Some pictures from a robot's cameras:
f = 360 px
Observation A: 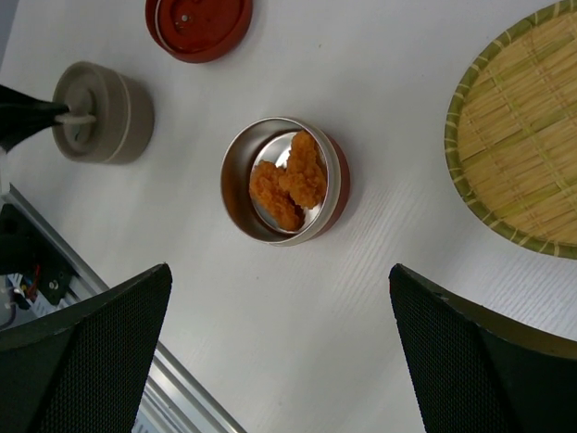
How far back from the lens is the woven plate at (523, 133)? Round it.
Roughly 27 centimetres
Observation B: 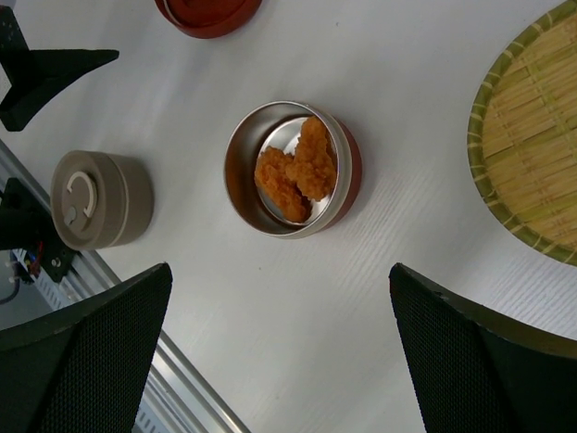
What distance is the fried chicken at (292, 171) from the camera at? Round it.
Roughly 30 centimetres
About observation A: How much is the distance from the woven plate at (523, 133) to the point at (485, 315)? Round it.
Roughly 23 centimetres
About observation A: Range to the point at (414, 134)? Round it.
Roughly 31 centimetres
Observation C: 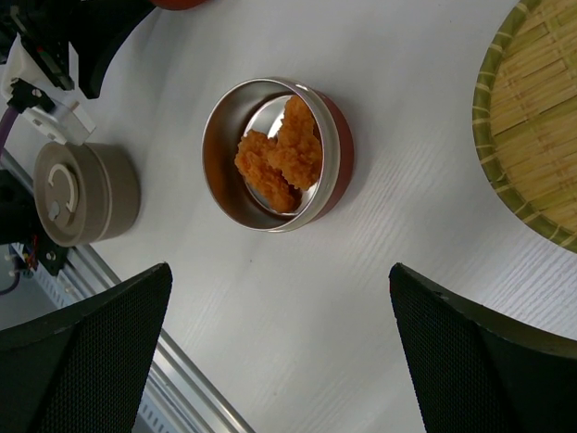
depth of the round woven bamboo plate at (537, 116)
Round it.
Roughly 21 centimetres
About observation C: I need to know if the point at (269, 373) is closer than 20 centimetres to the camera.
No
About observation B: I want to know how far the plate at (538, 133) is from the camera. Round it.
Roughly 25 centimetres
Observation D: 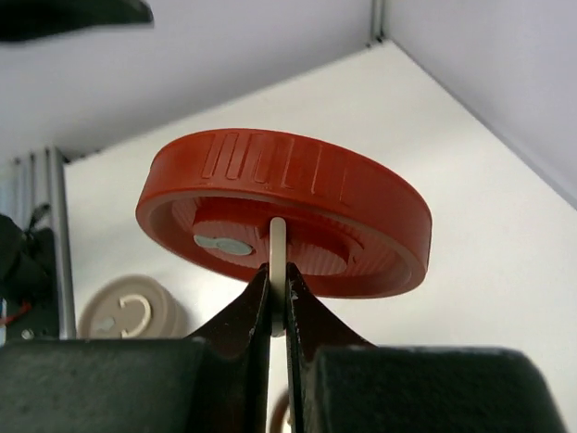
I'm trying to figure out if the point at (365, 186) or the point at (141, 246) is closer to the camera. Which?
The point at (365, 186)
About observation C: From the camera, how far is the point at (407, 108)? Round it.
Roughly 26 centimetres
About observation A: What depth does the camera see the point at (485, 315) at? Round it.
Roughly 9 centimetres
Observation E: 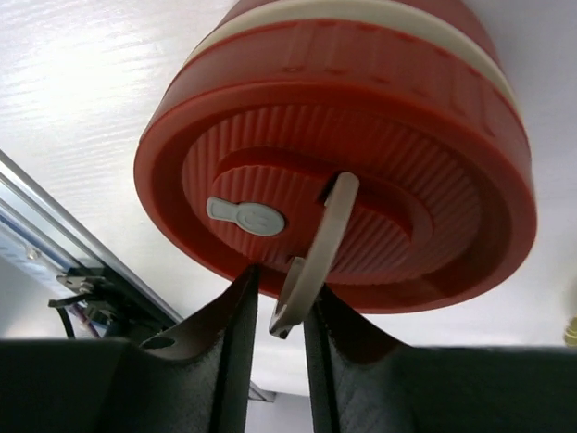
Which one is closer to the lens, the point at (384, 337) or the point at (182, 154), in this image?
The point at (384, 337)
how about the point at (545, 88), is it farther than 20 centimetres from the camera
No
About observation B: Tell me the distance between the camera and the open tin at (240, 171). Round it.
Roughly 33 centimetres
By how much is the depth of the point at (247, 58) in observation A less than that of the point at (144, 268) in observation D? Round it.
15 centimetres
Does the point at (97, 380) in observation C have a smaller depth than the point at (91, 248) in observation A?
Yes
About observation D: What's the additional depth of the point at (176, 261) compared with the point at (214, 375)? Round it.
Roughly 50 centimetres
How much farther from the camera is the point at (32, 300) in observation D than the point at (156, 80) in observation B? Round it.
9 centimetres
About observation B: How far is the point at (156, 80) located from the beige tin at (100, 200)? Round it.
Roughly 16 centimetres
